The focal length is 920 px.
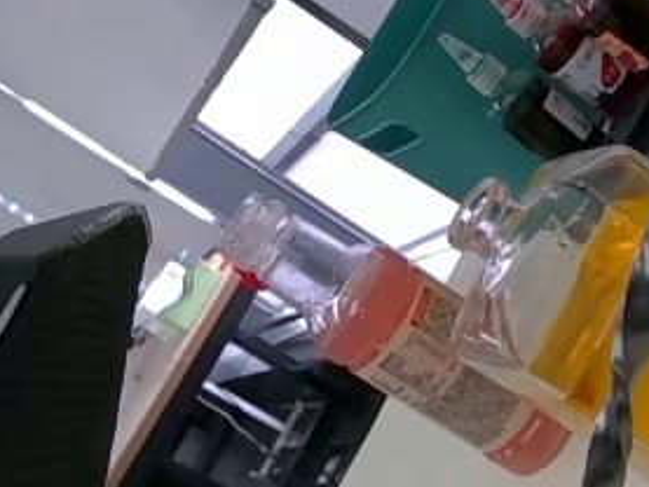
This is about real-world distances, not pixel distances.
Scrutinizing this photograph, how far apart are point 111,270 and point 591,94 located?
48.8cm

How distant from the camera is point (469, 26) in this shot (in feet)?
1.93

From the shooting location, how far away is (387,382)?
17.48 inches

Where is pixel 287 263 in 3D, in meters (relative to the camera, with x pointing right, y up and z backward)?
(-0.018, -0.009, -0.441)

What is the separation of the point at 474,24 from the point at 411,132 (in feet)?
0.32

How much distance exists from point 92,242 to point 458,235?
0.849 ft

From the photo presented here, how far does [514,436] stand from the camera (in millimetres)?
448

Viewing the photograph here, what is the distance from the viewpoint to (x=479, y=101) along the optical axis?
23.37 inches

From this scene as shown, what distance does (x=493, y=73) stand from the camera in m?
0.54

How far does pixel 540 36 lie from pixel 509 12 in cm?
2.3

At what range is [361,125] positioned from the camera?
655mm

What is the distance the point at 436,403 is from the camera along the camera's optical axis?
0.44m

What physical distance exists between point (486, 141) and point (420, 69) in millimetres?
68

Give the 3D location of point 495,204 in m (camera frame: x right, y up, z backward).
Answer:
(0.061, 0.014, -0.325)

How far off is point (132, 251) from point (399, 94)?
51.4 cm

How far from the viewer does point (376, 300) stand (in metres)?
0.43

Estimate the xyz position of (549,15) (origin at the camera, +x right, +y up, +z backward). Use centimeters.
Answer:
(13.3, 13.5, -53.1)

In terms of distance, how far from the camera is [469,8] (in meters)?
0.59
